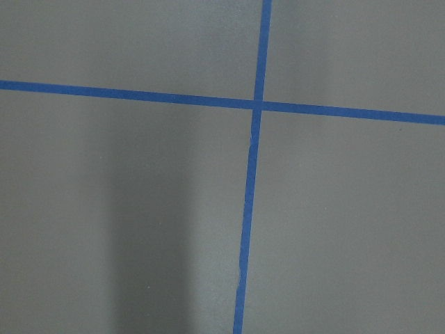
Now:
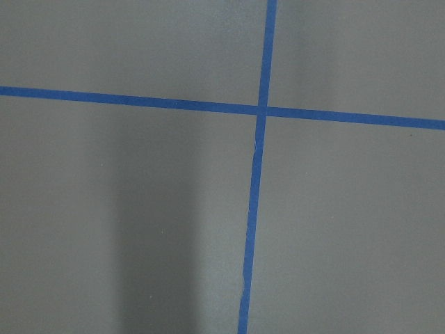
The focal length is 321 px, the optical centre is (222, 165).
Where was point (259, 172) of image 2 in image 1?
[255, 165]
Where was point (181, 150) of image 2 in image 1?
[178, 143]
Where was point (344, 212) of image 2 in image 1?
[337, 204]
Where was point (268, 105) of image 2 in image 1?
[264, 100]
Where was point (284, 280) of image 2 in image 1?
[279, 270]
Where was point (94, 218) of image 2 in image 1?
[93, 210]
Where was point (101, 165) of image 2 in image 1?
[100, 158]
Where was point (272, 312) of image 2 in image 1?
[267, 301]
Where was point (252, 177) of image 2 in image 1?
[247, 169]
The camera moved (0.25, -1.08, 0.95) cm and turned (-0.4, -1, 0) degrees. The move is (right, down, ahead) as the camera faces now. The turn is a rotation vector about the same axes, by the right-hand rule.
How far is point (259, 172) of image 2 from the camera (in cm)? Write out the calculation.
In image 1: (255, 165)
Lens distortion: small
Corrected for the turn = (255, 165) rotated by (0.4, 1, 0) degrees = (261, 163)
Parallax in y = 163 - 172 = -9 px, too small to triangulate
Depth by eye: about 35.5 cm
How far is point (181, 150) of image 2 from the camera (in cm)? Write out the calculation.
In image 1: (178, 143)
Lens distortion: small
Corrected for the turn = (178, 143) rotated by (0.4, 1, 0) degrees = (184, 141)
Parallax in y = 141 - 150 = -9 px, too small to triangulate
Depth by eye: about 35.6 cm
